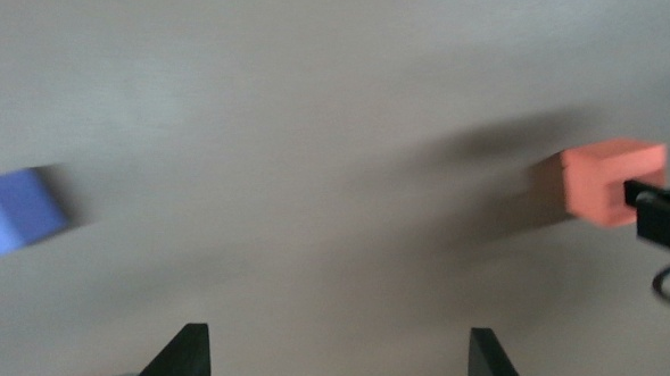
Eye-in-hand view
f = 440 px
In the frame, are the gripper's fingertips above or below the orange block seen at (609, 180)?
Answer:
Below
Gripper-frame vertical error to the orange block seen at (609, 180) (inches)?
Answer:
Up: 1.9 in
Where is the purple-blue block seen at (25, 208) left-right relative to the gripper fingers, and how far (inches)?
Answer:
Left: 10.8 in
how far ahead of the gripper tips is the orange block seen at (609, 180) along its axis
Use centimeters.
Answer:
20.9 cm
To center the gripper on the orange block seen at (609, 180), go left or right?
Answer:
Right
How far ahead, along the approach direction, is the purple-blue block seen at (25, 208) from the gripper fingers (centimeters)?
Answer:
20.2 cm
